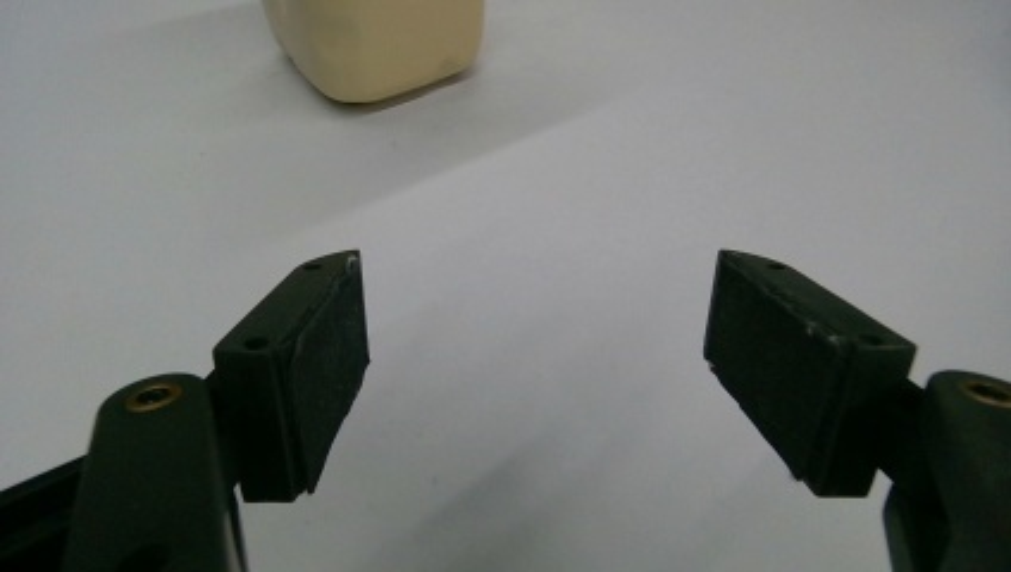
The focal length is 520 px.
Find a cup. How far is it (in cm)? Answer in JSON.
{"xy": [373, 44], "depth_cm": 20.7}
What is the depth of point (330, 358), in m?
0.086
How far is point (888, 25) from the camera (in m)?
0.329
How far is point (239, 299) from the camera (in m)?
0.168
